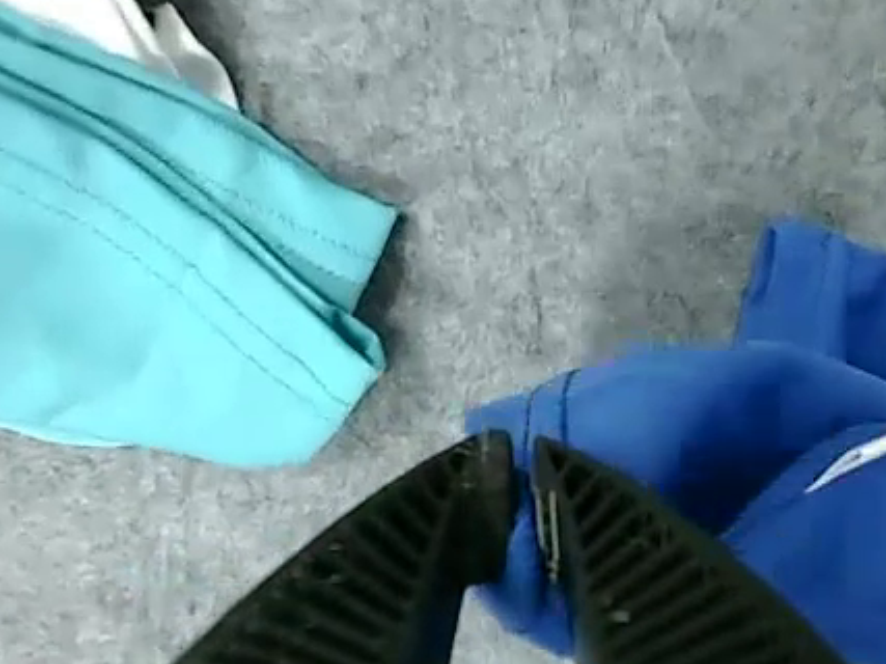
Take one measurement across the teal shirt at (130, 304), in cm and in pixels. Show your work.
Physical size ~ 8.3 cm
Edges: (112, 443), (162, 77)
Apparent size = sqrt((162 - 112)**2 + (443 - 77)**2) = 369 px
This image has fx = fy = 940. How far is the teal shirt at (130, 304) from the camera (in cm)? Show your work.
Distance from the camera = focal length * physical size / apparent size = 940 * 8.3 / 369 = 21.1 cm
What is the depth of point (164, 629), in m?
0.243
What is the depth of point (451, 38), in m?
0.206
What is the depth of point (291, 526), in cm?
23.5
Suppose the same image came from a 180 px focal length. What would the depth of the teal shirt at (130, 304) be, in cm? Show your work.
Distance from the camera = focal length * physical size / apparent size = 180 * 8.3 / 369 = 4.0 cm
